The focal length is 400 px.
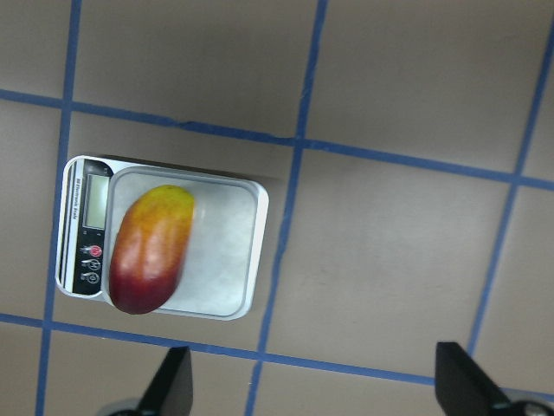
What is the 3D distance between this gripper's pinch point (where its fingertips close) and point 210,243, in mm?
254

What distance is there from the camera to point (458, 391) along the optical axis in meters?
0.126

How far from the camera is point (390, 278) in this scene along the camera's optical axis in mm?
443

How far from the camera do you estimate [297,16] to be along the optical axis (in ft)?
1.313

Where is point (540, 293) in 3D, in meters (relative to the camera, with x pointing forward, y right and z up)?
(0.449, 0.293, -0.094)

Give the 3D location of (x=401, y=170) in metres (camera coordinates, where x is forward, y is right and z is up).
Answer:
(0.426, 0.129, 0.042)

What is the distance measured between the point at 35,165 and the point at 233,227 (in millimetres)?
220

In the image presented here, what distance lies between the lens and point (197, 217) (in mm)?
395

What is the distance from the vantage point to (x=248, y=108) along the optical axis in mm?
413

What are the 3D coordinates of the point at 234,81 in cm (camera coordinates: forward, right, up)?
(40.9, -4.6, 13.0)

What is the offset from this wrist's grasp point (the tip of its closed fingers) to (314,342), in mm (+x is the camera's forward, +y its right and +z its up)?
(293, 27, -93)

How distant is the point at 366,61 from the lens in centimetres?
40.8

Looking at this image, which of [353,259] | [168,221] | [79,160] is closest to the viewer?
[168,221]

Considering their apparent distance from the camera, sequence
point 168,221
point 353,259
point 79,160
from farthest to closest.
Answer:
1. point 353,259
2. point 79,160
3. point 168,221

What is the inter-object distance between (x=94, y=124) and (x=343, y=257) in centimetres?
29.6

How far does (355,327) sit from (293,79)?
27.7cm

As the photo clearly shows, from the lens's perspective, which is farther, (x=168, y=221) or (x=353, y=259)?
(x=353, y=259)

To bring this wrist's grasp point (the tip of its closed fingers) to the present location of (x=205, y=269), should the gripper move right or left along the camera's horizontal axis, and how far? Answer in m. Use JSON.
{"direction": "left", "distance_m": 0.087}

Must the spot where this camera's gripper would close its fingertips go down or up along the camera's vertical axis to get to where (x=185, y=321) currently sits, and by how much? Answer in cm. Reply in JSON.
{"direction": "down", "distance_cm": 6.6}

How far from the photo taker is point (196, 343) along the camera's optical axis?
45.0cm

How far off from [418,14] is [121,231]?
35.4cm

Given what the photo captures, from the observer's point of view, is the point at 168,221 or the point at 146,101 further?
the point at 146,101

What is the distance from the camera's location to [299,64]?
0.407m

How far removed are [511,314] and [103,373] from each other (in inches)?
18.37

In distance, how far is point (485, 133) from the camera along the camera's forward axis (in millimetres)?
421

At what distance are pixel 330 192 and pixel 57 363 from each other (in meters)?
0.362
